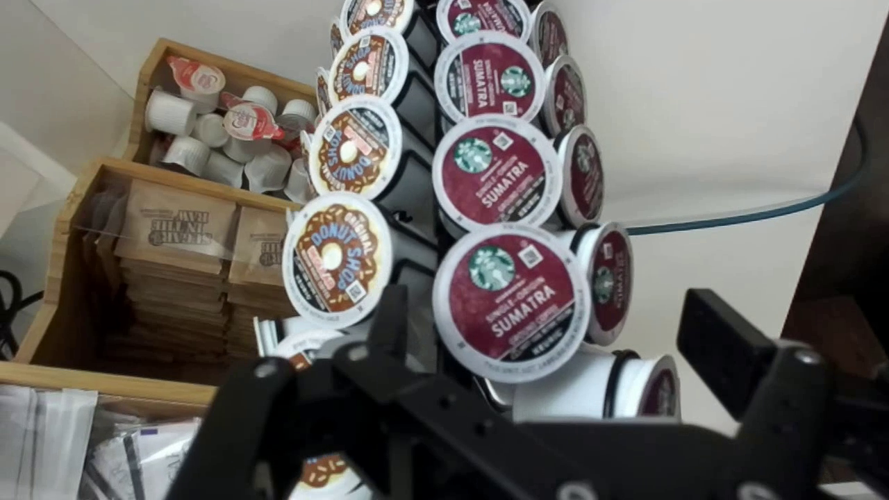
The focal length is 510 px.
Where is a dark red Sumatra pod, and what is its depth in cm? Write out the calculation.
Location: (514, 299)
Endpoints: (510, 223), (510, 382)
Size in the image = 382 - 223 = 159 px
True size ≈ 5.0 cm
Depth = focal length * true size / size in the image = 510 * 5.0 / 159 = 16.0 cm
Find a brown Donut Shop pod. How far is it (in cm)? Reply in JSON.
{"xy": [337, 260], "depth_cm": 18.3}
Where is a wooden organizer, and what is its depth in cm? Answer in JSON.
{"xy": [101, 174], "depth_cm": 31.8}
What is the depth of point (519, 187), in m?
0.185
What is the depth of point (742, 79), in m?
0.431
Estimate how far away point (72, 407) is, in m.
0.252
